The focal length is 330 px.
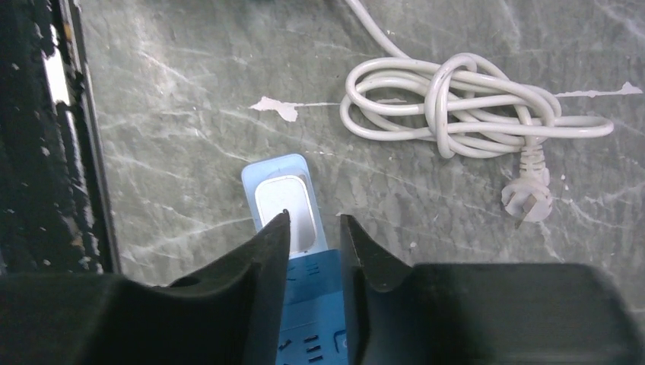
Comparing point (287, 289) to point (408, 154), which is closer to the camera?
point (287, 289)

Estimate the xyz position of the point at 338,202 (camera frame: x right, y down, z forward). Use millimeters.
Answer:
(7, 17, 256)

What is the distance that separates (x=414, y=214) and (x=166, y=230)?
0.189 metres

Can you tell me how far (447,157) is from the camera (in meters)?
0.235

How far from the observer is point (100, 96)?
21.9 cm

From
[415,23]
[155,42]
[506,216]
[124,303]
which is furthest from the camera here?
[506,216]

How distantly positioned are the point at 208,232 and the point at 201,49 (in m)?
0.130

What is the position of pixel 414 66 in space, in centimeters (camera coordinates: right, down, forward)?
(5.9, -7.8, 22.4)

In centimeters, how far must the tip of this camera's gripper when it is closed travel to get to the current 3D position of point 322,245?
8.5

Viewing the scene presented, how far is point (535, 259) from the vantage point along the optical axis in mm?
294

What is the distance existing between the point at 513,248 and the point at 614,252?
10.8 cm

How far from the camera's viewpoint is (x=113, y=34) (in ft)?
0.701

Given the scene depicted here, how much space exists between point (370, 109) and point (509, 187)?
0.123m

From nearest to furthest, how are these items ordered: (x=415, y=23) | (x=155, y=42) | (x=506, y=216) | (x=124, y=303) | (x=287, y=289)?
(x=124, y=303) < (x=287, y=289) < (x=155, y=42) < (x=415, y=23) < (x=506, y=216)

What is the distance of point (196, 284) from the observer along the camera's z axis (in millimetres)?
72

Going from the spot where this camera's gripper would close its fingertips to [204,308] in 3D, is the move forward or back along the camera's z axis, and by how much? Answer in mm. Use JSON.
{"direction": "back", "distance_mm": 102}

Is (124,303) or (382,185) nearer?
(124,303)

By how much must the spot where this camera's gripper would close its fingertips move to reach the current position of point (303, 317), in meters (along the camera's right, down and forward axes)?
(-0.008, 0.053, 0.024)

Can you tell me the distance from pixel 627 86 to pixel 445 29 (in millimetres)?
174

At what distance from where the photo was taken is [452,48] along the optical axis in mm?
249

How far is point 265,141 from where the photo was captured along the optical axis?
0.787 ft

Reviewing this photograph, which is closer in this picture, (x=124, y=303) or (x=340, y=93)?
(x=124, y=303)

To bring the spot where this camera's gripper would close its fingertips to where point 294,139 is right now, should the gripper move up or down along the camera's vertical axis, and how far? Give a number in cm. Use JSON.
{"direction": "up", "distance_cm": 4.9}

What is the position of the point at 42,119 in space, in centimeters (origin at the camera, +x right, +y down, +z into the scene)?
(-18.8, -4.0, 21.5)

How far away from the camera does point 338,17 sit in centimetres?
23.3

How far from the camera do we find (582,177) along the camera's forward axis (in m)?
0.287

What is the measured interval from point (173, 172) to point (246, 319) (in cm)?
19.0
